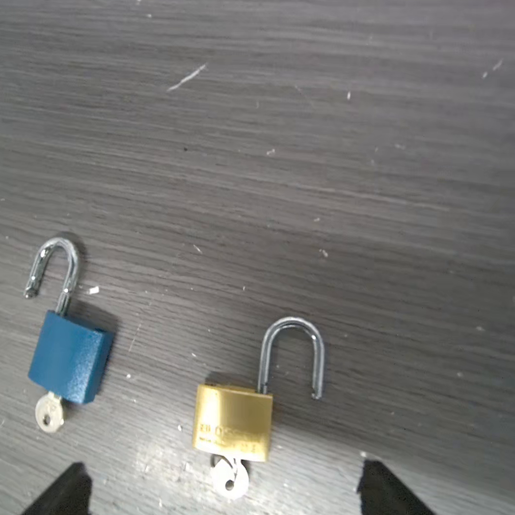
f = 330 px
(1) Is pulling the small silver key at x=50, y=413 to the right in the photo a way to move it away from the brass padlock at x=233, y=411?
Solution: no
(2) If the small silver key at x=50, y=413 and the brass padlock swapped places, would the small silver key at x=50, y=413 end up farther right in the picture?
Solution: yes
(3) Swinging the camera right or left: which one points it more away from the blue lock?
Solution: right
